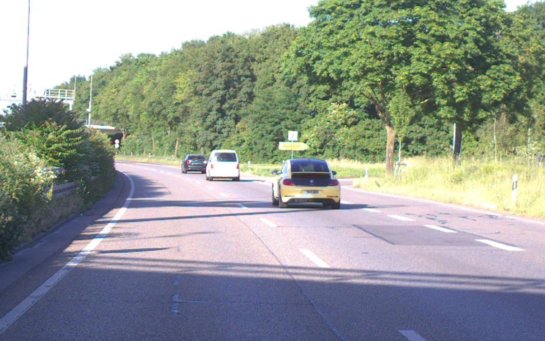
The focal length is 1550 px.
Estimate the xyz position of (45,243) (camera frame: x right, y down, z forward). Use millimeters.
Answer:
(-3682, 1176, 25017)

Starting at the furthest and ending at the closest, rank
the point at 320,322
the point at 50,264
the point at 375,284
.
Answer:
the point at 50,264
the point at 375,284
the point at 320,322

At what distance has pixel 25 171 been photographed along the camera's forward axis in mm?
25738

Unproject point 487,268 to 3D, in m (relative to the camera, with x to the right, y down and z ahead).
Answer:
(2.90, 1.32, 20.93)

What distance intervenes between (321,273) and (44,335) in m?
7.45

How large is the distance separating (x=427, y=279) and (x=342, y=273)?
1188mm

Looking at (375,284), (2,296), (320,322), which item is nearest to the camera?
(320,322)

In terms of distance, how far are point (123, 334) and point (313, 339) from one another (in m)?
1.59

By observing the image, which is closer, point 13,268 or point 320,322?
point 320,322

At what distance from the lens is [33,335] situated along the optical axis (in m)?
12.7

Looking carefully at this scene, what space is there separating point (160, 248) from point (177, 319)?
10.1 m

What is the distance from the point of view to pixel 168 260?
21.7 m

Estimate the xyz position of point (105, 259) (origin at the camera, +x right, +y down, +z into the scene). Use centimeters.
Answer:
(-234, 124, 2158)

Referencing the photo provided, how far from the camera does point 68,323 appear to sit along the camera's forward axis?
13.6 metres

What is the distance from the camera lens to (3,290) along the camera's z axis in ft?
54.8

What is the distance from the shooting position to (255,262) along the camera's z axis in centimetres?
2143

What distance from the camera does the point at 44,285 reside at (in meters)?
17.3

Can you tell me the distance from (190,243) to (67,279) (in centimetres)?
781

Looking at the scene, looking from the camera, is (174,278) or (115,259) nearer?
(174,278)

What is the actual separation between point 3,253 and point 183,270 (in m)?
2.58

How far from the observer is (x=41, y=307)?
15.0m

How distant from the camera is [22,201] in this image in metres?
21.7

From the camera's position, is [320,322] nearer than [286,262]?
Yes
